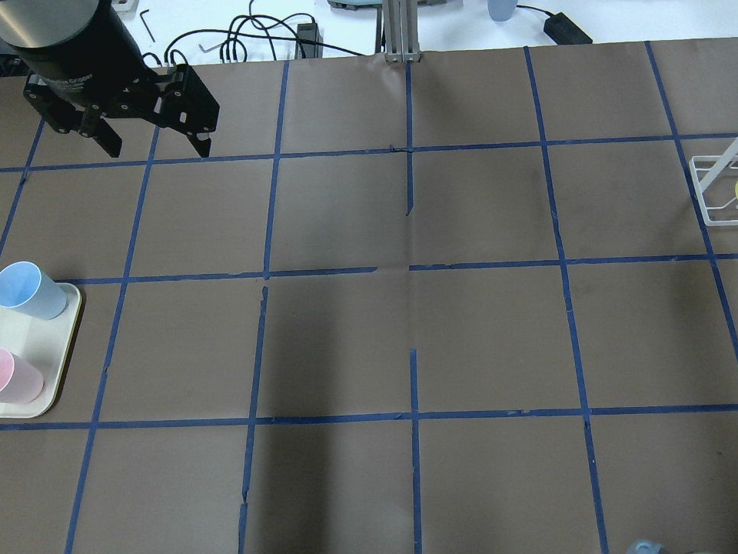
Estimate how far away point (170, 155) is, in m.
1.005
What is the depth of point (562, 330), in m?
0.828
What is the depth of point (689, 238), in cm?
87.4
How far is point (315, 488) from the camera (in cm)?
74.9
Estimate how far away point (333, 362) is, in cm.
82.9
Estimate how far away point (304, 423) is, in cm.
79.0
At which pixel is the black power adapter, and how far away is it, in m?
(557, 26), 1.172 m
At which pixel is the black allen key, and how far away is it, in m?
(141, 13), 1.291 m
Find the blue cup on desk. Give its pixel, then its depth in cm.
(499, 10), 118.4 cm
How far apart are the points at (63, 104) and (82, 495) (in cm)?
56.6
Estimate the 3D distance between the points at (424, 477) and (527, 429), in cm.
16.2
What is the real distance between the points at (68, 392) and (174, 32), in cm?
85.0
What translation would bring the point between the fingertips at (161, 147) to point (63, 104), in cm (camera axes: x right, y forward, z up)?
-6.6, -4.9, 2.7
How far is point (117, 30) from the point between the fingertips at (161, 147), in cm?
15.3
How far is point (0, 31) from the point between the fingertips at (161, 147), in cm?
18.9
